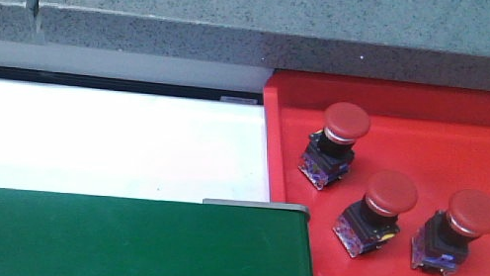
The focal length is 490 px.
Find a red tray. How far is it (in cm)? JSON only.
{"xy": [438, 135], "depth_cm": 49.9}
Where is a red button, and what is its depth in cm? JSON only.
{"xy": [348, 120], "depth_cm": 39.4}
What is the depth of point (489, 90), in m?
0.468
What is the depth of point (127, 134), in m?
0.469
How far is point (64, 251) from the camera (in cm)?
31.9
